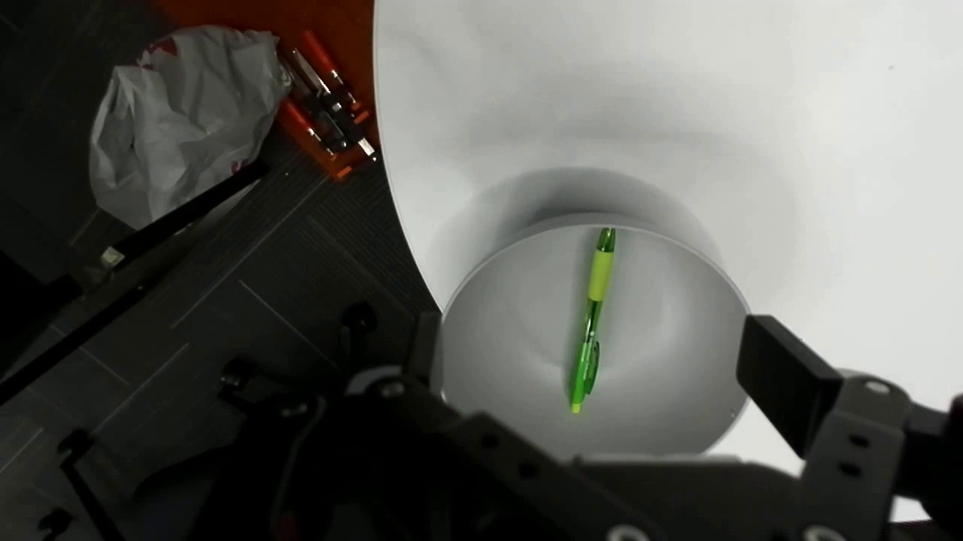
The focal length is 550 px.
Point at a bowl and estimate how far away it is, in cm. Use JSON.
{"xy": [661, 323], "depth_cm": 34.3}
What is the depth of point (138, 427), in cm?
142.7
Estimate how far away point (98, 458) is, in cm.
149.5
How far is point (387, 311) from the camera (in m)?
1.203
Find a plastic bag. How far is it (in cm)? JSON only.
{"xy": [187, 120], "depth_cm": 81.3}
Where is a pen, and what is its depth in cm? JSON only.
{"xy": [599, 279], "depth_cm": 32.8}
